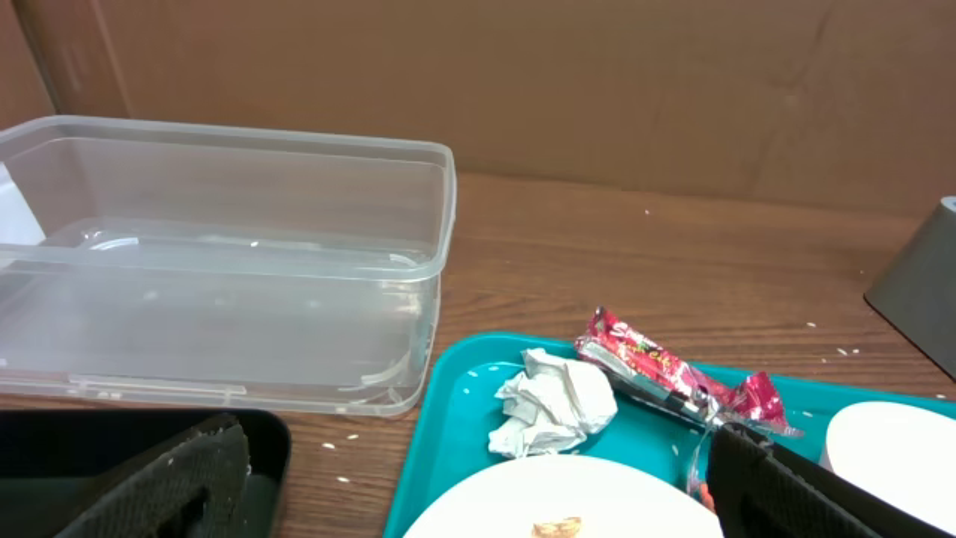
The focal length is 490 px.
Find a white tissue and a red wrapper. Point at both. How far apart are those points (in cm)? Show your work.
White tissue: pixel (559, 395), depth ≈ 27.7 cm
Red wrapper: pixel (752, 401), depth ≈ 27.1 cm
Gap across the image ≈ 10.8 cm
Depth gap = 27.7 − 27.1 = 0.6 cm
Distance = √(gap across the image² + depth gap²) = √(10.8² + 0.6²) = 10.8 cm
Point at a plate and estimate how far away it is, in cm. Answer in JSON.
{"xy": [526, 492], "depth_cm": 24.5}
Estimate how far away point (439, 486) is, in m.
0.257
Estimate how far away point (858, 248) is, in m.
0.537
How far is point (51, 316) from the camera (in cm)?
33.4
